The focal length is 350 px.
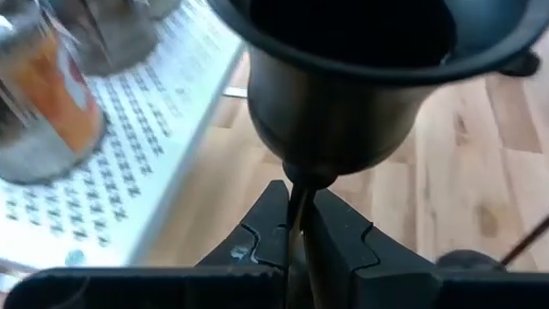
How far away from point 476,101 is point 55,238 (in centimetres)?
50.7

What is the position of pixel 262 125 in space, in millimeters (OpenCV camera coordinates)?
(-3, -6, 72)

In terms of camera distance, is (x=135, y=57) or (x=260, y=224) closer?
(x=260, y=224)

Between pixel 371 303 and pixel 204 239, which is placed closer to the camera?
pixel 371 303

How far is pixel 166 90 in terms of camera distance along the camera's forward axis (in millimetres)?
284

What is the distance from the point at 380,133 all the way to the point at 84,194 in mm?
213

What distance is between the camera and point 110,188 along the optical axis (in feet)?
0.725

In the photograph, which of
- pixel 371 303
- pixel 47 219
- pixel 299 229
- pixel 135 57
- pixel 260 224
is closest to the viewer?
pixel 371 303

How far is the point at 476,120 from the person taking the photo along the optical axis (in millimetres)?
455

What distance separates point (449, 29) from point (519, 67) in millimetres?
546

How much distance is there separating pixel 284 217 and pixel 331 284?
0.017m

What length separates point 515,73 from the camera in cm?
50.2

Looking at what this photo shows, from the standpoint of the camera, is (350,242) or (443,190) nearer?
(350,242)

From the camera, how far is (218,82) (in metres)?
0.285

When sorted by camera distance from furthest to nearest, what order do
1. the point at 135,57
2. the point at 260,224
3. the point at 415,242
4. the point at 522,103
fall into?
the point at 522,103 > the point at 415,242 > the point at 135,57 > the point at 260,224

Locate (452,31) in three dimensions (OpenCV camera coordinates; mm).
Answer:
(37, -25, 71)

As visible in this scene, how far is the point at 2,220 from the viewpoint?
20.8 centimetres

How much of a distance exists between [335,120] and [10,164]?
0.762 feet

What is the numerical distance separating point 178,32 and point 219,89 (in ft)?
0.350

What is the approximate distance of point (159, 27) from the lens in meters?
0.350

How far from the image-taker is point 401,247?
67 millimetres

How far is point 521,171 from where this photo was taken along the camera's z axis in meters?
0.400

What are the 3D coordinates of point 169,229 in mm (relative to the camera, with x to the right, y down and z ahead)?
(-117, 83, 378)
